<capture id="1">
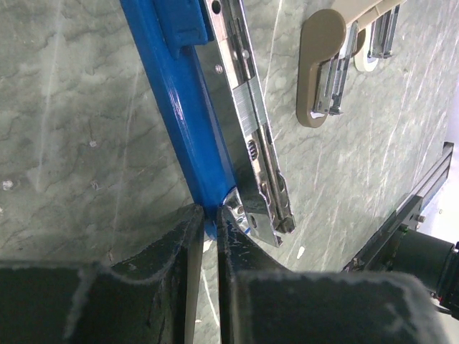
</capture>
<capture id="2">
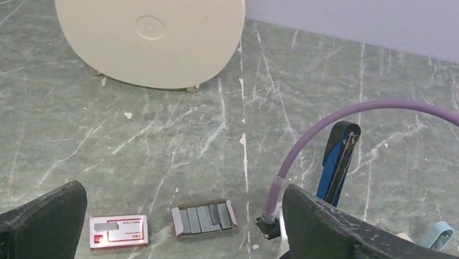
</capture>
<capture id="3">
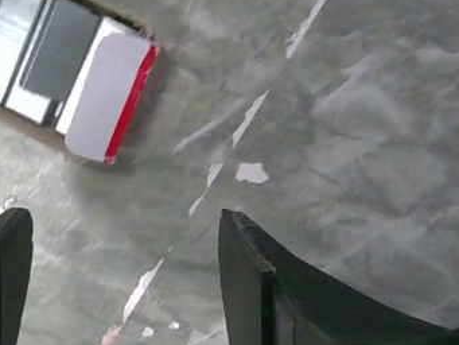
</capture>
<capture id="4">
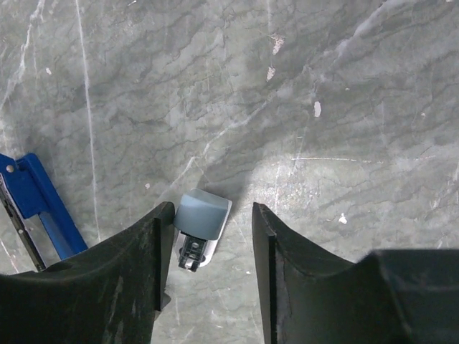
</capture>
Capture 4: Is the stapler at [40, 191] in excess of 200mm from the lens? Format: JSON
{"answer": true}
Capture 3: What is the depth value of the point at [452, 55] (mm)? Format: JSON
{"answer_mm": 162}
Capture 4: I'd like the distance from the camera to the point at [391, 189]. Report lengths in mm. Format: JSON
{"answer_mm": 170}
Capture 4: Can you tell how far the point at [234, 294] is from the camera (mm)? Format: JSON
{"answer_mm": 237}
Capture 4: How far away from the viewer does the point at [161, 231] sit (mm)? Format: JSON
{"answer_mm": 131}
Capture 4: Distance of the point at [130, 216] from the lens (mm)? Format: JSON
{"answer_mm": 244}
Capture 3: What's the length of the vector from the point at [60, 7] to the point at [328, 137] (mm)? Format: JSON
{"answer_mm": 82}
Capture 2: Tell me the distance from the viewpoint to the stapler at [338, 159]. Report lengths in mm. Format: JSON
{"answer_mm": 433}
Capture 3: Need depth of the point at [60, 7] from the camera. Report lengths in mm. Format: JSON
{"answer_mm": 149}
